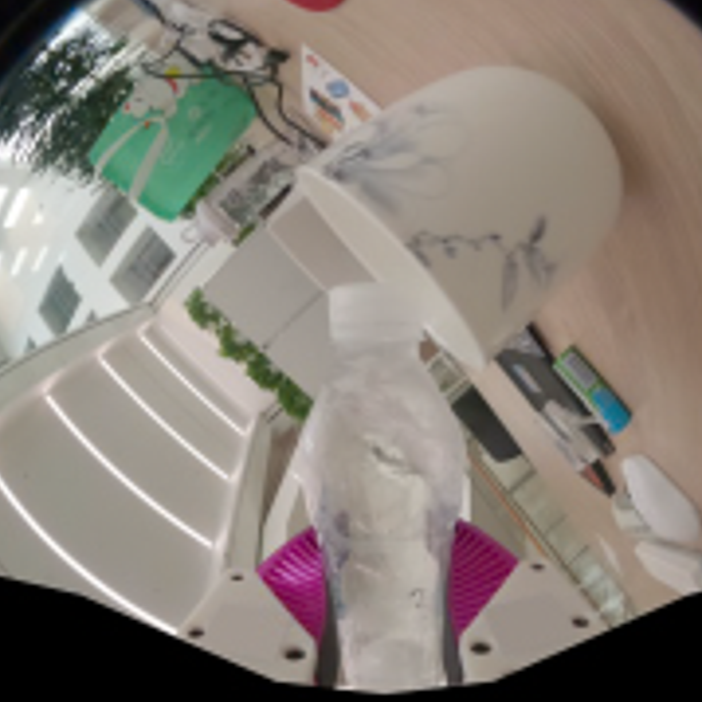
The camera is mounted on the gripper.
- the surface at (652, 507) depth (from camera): 0.18 meters
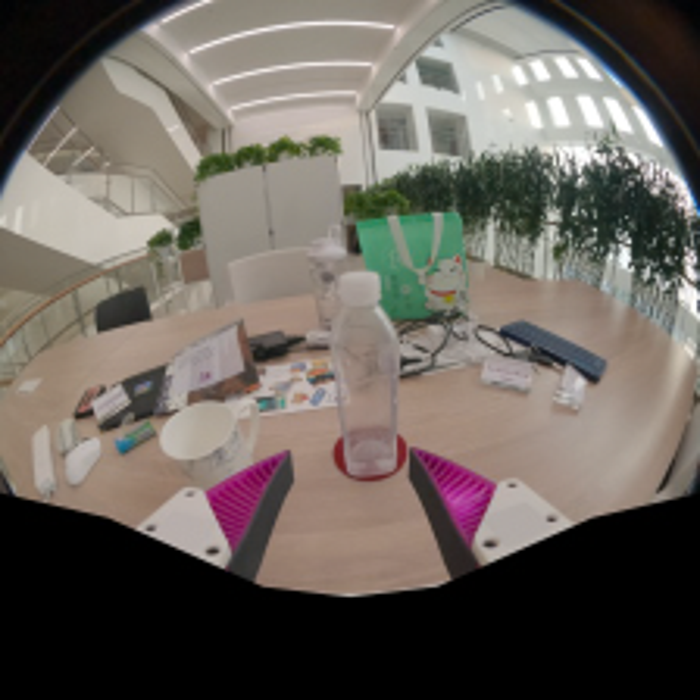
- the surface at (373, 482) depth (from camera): 0.27 meters
